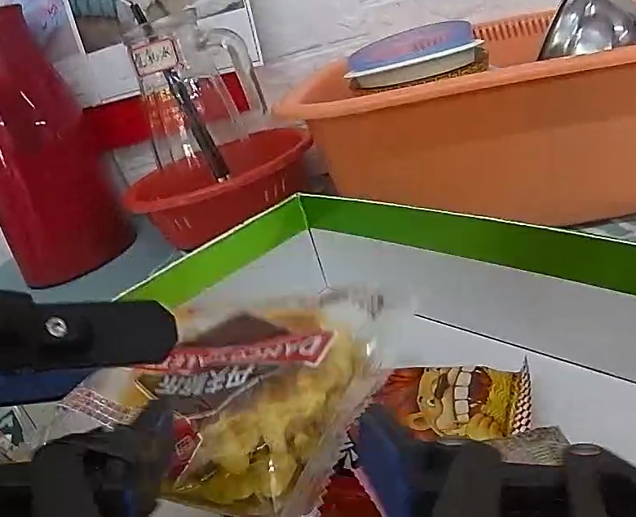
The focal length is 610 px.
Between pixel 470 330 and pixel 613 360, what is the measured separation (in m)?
0.084

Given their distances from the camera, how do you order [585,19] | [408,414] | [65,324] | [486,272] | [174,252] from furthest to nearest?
1. [174,252]
2. [585,19]
3. [486,272]
4. [408,414]
5. [65,324]

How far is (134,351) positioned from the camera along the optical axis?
5.78 inches

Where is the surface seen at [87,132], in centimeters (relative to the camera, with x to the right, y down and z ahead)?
(-23.7, -13.2, 59.0)

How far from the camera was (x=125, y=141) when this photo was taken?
643 millimetres

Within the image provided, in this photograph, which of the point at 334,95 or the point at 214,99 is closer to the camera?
the point at 334,95

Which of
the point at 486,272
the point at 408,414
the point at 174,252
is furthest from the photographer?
the point at 174,252

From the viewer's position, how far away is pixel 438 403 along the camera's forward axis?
0.760 ft

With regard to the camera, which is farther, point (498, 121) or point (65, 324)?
point (498, 121)

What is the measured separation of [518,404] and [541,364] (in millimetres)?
53

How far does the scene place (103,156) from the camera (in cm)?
61.3

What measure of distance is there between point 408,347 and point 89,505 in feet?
0.836

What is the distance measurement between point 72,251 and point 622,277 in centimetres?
51.4

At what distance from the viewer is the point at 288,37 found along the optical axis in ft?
1.911

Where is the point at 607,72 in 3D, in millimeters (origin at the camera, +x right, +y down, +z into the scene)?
(162, -102, 300)

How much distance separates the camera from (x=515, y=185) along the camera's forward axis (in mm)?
355

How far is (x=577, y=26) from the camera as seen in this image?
314 millimetres

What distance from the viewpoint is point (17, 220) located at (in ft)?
1.863

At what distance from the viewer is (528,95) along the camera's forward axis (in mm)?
316

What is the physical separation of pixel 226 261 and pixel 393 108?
5.14 inches

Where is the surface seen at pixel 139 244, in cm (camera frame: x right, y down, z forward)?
(-18.7, -1.5, 61.6)

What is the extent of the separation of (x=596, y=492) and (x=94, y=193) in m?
0.591
